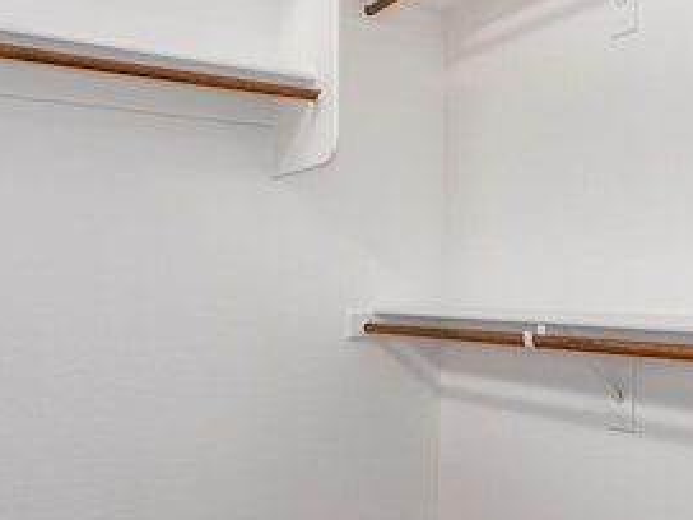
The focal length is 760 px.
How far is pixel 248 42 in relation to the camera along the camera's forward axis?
2.15 meters

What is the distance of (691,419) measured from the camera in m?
1.67

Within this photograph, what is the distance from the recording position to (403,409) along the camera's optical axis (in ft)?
7.87

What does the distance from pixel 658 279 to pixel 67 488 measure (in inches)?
60.6

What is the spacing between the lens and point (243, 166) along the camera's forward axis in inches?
84.7

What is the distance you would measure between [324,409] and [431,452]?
433mm

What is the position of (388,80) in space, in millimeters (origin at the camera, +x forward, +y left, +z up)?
(2389, -135, 557)

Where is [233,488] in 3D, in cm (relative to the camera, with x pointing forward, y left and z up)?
(212, 32, -64)

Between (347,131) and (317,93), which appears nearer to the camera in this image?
(317,93)

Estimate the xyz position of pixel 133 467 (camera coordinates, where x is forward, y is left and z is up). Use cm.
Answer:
(199, 56, -55)

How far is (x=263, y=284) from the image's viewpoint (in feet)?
7.14

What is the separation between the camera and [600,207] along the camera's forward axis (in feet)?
6.29

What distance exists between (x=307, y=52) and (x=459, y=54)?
2.01 ft

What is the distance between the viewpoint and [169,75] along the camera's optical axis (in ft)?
5.74

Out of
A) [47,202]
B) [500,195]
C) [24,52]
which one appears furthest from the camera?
[500,195]

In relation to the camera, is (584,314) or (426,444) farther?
(426,444)

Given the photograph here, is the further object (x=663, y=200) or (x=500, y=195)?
(x=500, y=195)

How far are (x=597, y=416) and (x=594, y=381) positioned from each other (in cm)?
9

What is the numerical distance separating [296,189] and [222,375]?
1.89 feet

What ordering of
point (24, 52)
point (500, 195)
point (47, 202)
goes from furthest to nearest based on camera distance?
point (500, 195) → point (47, 202) → point (24, 52)

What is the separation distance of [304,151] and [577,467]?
1093 mm

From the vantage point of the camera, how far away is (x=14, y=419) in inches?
73.0

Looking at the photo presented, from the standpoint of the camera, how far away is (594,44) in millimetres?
1928
